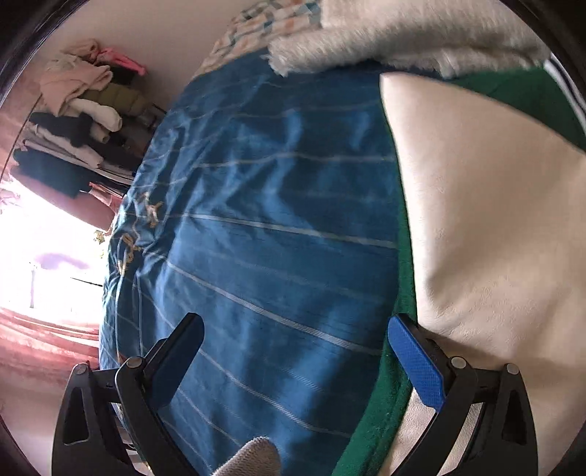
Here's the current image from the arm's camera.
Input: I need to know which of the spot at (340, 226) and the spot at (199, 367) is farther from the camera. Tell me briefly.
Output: The spot at (199, 367) is the more distant one.
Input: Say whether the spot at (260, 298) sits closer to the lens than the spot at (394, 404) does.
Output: No.
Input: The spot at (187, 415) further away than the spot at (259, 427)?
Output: Yes.
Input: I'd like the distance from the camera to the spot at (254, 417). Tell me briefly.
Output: That's 6 inches.
